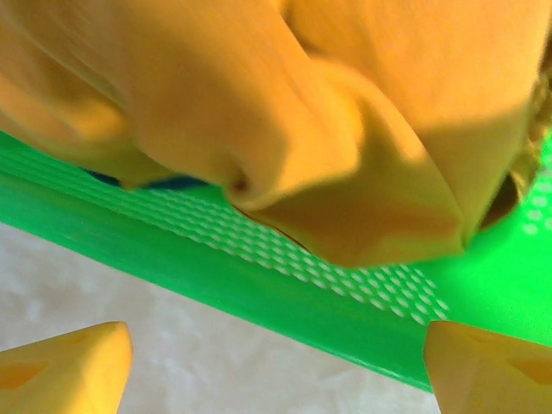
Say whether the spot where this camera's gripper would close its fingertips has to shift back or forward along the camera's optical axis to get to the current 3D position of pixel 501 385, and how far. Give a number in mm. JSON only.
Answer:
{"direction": "back", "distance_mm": 29}

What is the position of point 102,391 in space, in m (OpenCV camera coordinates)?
(-0.041, 0.043, 0.080)

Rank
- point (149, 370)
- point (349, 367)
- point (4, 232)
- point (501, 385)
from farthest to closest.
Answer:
point (4, 232) > point (149, 370) > point (349, 367) > point (501, 385)

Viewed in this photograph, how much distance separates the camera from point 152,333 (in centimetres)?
22.2

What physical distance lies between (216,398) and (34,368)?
0.556 feet

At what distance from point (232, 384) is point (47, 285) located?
148mm

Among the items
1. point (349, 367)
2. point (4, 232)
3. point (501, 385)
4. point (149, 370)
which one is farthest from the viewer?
point (4, 232)

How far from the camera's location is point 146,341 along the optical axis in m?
0.22

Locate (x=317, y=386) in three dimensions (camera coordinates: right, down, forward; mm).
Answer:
(25, 105, 202)

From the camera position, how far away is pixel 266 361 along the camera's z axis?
0.21 m

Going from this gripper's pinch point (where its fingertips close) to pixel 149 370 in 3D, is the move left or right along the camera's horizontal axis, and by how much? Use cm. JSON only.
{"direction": "left", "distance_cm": 8.4}

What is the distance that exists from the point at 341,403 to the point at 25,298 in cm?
22.8

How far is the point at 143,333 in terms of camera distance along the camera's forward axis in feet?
0.73

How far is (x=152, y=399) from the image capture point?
0.722 ft

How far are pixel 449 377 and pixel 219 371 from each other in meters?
0.16

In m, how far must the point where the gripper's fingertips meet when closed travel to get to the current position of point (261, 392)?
0.14

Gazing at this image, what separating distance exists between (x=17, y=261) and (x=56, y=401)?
232mm

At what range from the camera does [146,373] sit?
222mm

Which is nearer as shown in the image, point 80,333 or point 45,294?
point 80,333

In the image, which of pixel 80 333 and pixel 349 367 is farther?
pixel 349 367

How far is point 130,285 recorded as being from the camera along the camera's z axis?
227 millimetres

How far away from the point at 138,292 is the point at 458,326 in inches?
7.83

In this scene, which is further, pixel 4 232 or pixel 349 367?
pixel 4 232

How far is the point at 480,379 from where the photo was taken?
0.07m

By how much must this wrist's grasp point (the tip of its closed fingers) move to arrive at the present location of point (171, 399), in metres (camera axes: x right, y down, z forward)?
(-0.069, 0.087, 0.124)

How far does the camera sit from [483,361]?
0.230 feet

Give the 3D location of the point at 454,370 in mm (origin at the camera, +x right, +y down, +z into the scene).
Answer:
(43, 38, 80)
